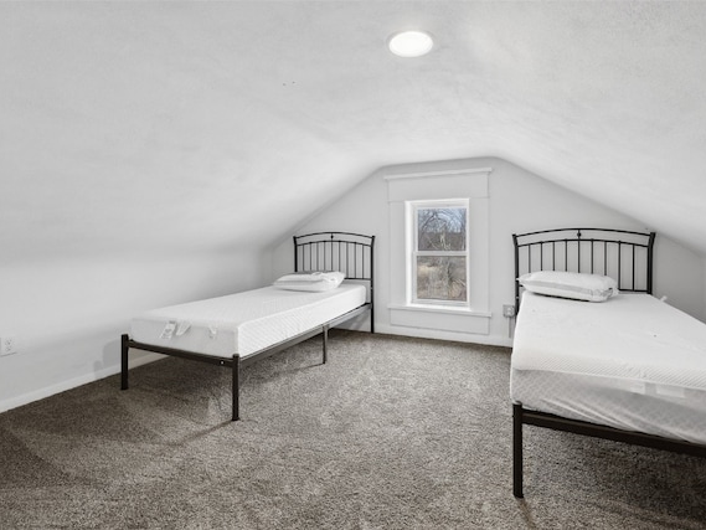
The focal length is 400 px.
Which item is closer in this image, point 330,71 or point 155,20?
point 155,20

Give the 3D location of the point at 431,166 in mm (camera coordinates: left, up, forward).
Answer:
(-817, 1029, 4203)

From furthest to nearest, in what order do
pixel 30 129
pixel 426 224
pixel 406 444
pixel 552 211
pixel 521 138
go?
pixel 426 224 > pixel 552 211 > pixel 521 138 > pixel 406 444 > pixel 30 129

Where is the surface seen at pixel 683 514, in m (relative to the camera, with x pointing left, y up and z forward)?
(-1.27, -0.96, 1.57)

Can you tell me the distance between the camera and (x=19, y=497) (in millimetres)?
1631

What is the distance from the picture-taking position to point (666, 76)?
1.20m

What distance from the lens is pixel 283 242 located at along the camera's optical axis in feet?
16.5

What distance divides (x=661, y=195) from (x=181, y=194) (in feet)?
9.88

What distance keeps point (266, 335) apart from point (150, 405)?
0.86 meters

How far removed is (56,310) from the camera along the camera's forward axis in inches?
110

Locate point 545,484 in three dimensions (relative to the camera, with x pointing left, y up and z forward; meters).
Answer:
(-0.84, -0.96, 1.77)

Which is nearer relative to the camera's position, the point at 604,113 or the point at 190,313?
the point at 604,113

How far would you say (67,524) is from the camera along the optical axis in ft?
4.85

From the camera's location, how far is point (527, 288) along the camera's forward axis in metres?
3.36

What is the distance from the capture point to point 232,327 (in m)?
2.43

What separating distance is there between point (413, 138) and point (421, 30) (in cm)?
169

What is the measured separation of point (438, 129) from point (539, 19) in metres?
1.79

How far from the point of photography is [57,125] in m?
1.76

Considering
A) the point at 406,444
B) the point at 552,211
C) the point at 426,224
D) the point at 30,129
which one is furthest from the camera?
the point at 426,224

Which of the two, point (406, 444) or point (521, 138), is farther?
point (521, 138)

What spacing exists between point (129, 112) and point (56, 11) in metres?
0.60

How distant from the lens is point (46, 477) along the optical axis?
1767 millimetres

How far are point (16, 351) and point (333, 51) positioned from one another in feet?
8.97
